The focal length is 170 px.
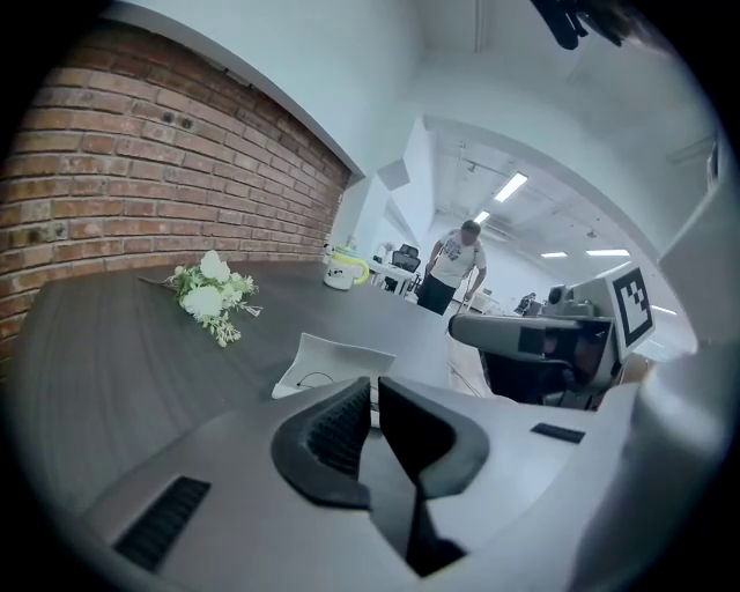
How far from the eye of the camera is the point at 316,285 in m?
0.643

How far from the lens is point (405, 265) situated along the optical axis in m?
2.872

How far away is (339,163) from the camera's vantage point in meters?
0.992

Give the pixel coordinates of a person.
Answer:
[453, 267]

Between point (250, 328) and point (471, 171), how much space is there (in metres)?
3.742

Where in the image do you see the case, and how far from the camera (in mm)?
(330, 362), 281 mm

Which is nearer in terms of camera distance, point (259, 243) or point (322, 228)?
point (259, 243)

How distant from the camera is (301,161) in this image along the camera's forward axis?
0.744 metres

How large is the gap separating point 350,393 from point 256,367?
0.217 metres

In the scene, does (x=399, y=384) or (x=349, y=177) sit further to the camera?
(x=349, y=177)

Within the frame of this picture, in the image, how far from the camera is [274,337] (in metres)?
0.300

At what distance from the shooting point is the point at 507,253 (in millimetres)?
4582

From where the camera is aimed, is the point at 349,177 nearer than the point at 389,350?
No

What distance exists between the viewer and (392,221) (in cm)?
253.2

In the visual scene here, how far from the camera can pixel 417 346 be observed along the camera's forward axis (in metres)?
0.471

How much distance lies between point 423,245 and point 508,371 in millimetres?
5514

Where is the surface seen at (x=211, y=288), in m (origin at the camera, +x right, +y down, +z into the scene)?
(-0.296, -0.013, 0.258)

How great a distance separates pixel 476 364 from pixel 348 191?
2.560 meters

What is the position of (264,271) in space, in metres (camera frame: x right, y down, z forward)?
(-0.387, -0.088, 0.576)
